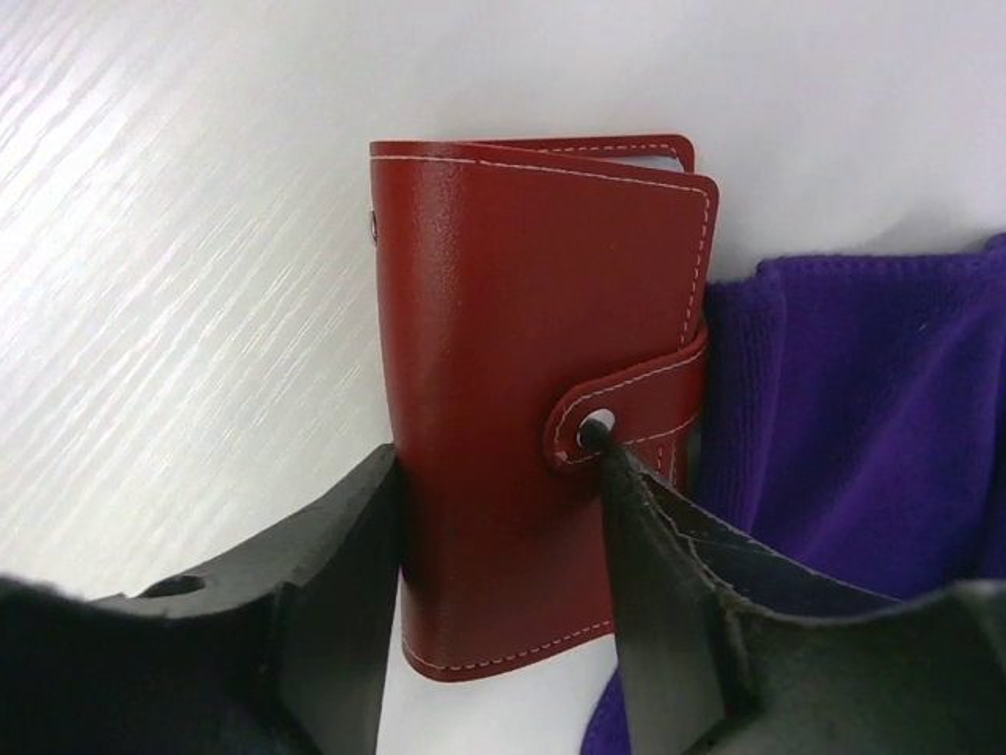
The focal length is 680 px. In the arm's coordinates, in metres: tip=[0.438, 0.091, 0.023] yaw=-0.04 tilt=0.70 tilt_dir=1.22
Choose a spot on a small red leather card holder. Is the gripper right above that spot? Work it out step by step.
Small red leather card holder: pixel (547, 236)
Spot straight below the gripper: (501, 456)
Error right in the image ≈ 0.004 m
Error up in the image ≈ 0.047 m
Image right, in the arm's axes = (cos(yaw), sin(yaw)) = (cos(-0.04), sin(-0.04)) = (0.999, -0.040)
Image up, in the arm's axes = (-sin(yaw), cos(yaw)) = (0.040, 0.999)
Move = error right × image right + error up × image up = 0.004 × (0.999, -0.040) + 0.047 × (0.040, 0.999) = (0.006, 0.047) m
New position = tip + move = (0.438, 0.091) + (0.006, 0.047) = (0.444, 0.138) m
Distance to move = √(0.006² + 0.047²) = 0.047 m
Lined up (within 0.02 m)? 0.047 ≥ 0.02, so no
